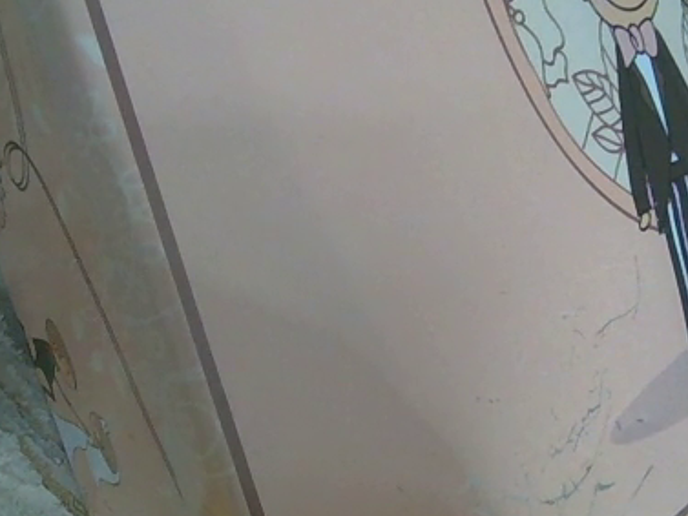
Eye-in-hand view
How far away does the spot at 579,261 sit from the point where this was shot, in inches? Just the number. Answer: 4.5
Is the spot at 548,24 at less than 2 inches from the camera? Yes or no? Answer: no
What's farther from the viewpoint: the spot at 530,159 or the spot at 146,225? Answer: spot at 530,159
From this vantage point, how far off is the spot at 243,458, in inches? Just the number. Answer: 3.0
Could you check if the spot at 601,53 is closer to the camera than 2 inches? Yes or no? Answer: no
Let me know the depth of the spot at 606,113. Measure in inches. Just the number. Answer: 4.9
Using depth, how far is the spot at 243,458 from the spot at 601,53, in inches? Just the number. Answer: 3.7
